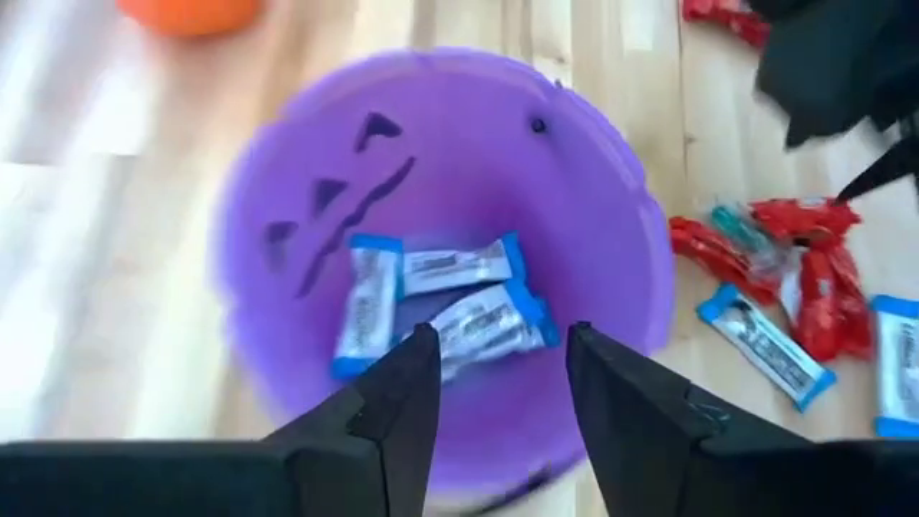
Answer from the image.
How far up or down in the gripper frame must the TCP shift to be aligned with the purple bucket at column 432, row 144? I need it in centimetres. It's 2.9 cm up.
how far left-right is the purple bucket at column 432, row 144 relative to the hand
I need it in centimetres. About 2.8 cm left, I think.
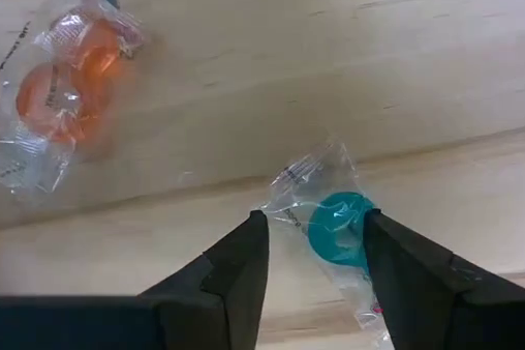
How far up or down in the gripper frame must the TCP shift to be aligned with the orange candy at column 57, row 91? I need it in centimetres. It's 4.1 cm up.
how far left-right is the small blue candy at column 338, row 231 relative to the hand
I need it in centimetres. About 0.7 cm right, I think.
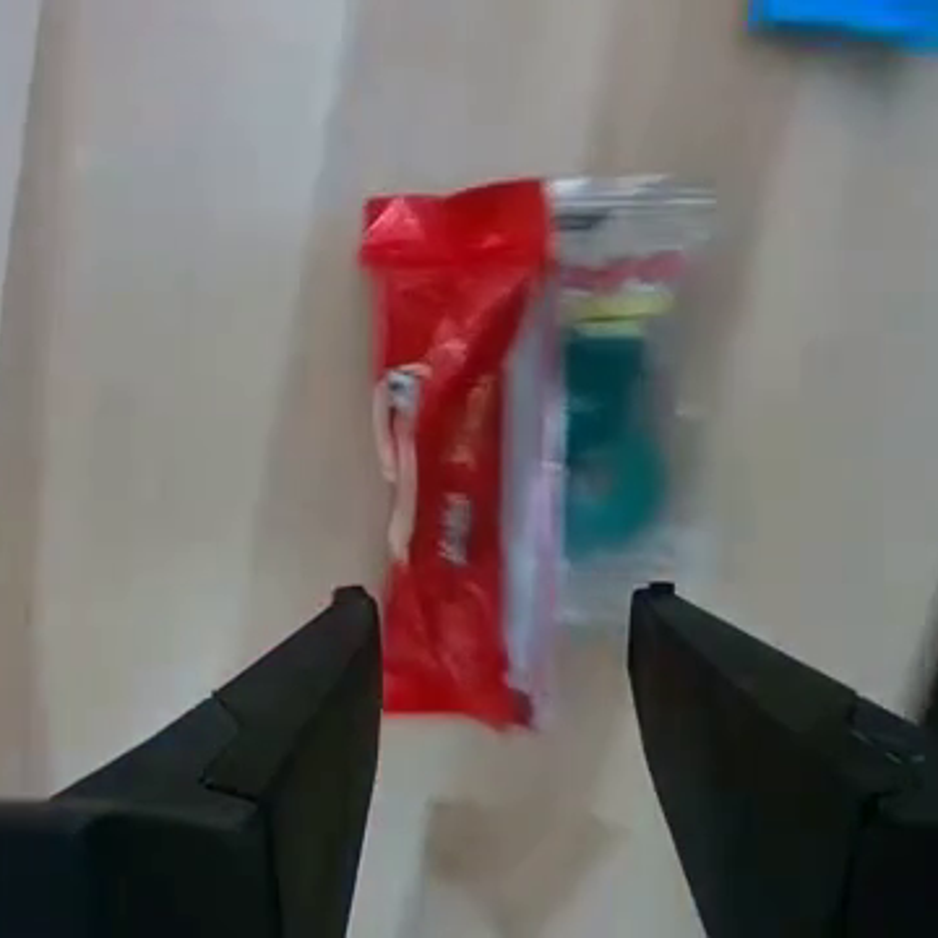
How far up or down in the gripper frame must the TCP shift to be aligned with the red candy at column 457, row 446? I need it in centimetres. It's 1.5 cm up.
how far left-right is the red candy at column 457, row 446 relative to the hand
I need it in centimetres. About 0.6 cm left, I think.
